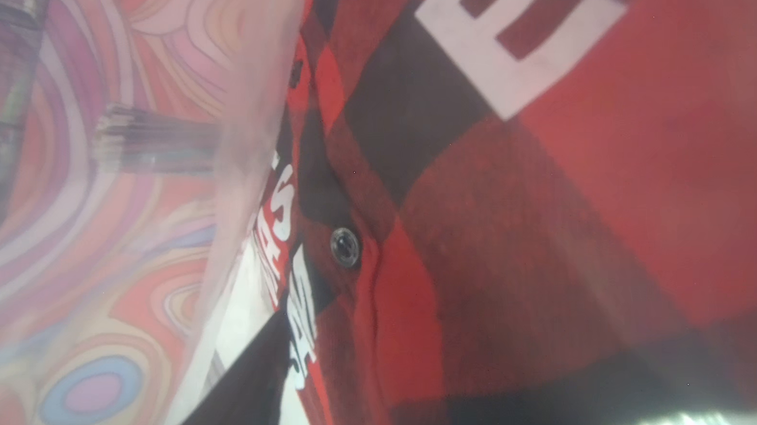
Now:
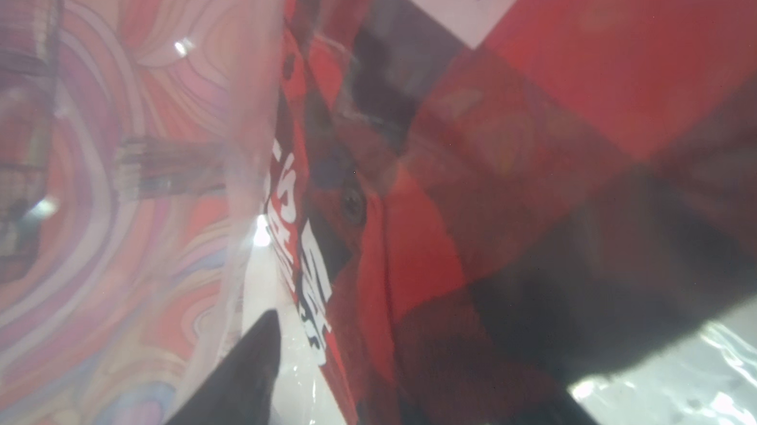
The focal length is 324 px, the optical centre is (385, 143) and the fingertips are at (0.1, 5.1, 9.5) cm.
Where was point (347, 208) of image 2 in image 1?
[339, 248]
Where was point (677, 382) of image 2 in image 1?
out of view
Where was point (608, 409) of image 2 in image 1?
out of view
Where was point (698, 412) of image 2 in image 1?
out of view
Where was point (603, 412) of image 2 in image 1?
out of view
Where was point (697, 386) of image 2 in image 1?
out of view
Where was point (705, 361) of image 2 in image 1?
out of view
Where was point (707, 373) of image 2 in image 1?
out of view
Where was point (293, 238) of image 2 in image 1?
[283, 256]
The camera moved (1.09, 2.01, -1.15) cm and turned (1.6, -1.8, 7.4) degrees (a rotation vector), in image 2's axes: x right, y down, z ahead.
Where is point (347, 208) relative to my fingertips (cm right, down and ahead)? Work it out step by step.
Same point in image 1: (339, 248)
Lens distortion: small
Corrected for the turn = (339, 248) rotated by (-1.6, 1.8, -7.4) degrees = (363, 262)
Shift in y = 262 - 208 = 54 px
Pixels from centre = 262 - 143 = 119 px
Depth = (focal length * move down - pixels from centre * move ahead) / shift = (324 * 2.01 - 119 * (-1.15)) / 54 = (651.24 - (-136.85)) / 54 = 788.09 / 54 = 14.6 cm
Right of the camera ~ -1.7 cm
Down from the camera ~ 2.7 cm
From the fingertips = (right, down, depth) - fingertips = (-1.7, 2.7, 14.6) - (0.1, 5.1, 9.5) = (-1.8, -2.4, 5.1) cm
If I closed now, would that point be between the fingertips? no
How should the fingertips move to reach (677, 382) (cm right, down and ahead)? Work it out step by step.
Same point in image 1: out of view, so can't triangulate
Estimated depth ~ 12.7 cm
Right of the camera ~ 11.5 cm
Down from the camera ~ 8.8 cm
From the fingertips = (right, down, depth) - fingertips = (11.5, 8.8, 12.7) - (0.1, 5.1, 9.5) = (11.4, 3.7, 3.2) cm
If I closed now, would that point be between the fingertips? no
